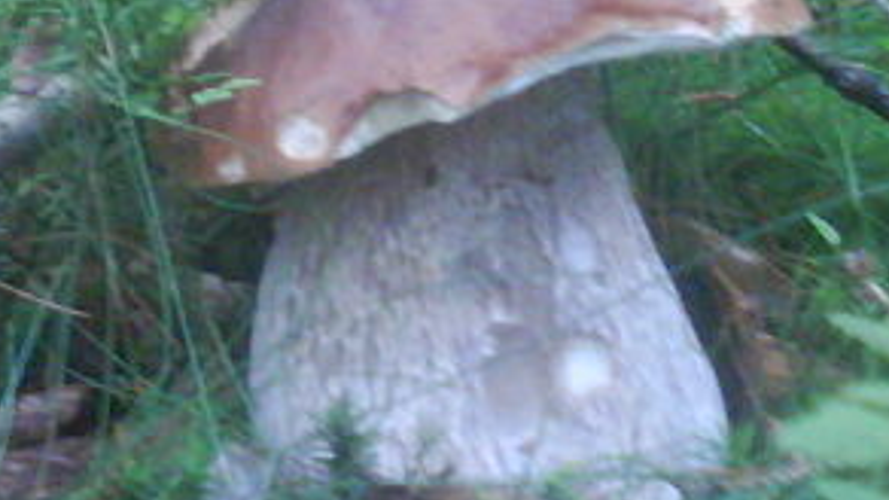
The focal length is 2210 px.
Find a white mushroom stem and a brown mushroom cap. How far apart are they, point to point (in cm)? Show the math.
White mushroom stem: pixel (479, 309), depth ~ 60.0 cm
Brown mushroom cap: pixel (464, 7), depth ~ 55.7 cm
Offset in the image plane ~ 8.1 cm
Depth offset = 60.0 - 55.7 = 4.3 cm
Total distance = sqrt(offset in the image plane**2 + depth offset**2) = sqrt(8.1**2 + 4.3**2) = 9.2 cm
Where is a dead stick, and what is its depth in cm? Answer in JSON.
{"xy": [884, 108], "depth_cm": 65.2}
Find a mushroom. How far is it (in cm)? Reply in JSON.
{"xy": [473, 172], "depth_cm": 61.2}
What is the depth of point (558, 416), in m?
0.587
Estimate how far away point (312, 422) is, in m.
0.593
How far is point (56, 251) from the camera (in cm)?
63.7
